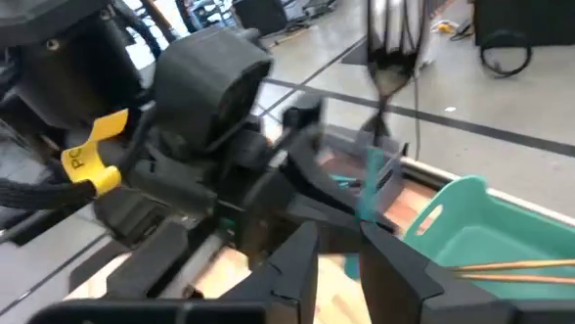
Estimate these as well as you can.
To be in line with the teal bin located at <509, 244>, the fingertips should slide 22.5 centimetres to the right.
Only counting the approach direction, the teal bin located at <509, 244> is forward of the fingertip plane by 22.4 centimetres.
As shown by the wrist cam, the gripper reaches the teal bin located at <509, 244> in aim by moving down.
